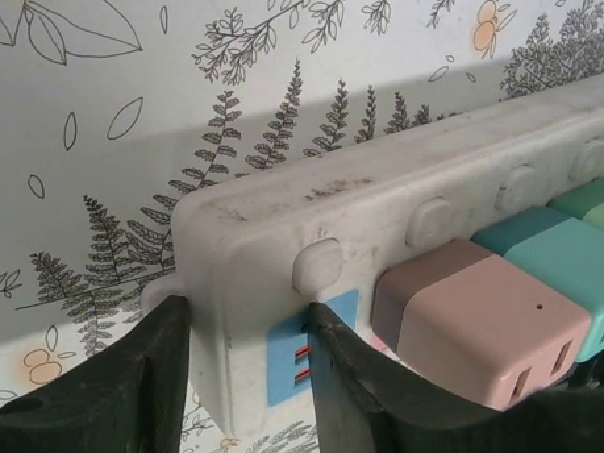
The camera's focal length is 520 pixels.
To be in line with the teal cube plug at [584, 264], the fingertips should slide 0.11 meters to the right.
The forward distance from the fingertips along the tool axis to the teal cube plug at [584, 264] is 0.02 meters.
In this image, the empty blue socket at [287, 356] sits on the gripper's right.
